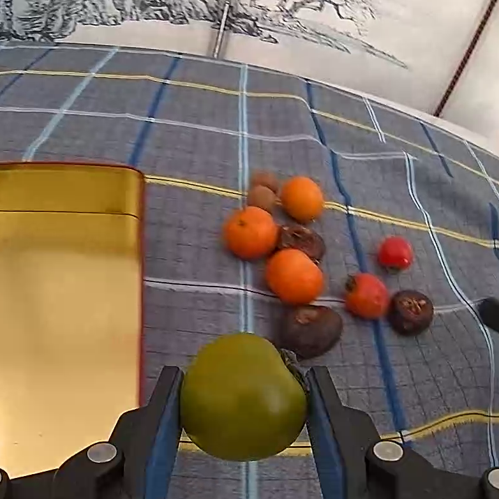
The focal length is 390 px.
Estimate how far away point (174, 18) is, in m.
0.599
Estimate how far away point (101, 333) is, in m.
0.236
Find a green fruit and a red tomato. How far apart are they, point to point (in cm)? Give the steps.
Green fruit: at (242, 403), depth ≈ 9.7 cm
Red tomato: at (395, 251), depth ≈ 31.9 cm
Offset in the image plane ≈ 13.9 cm
Depth offset = 31.9 − 9.7 = 22.2 cm
Straight-line distance = √(offset in the image plane² + depth offset²) = √(13.9² + 22.2²) = 26.2 cm
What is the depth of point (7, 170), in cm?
24.5
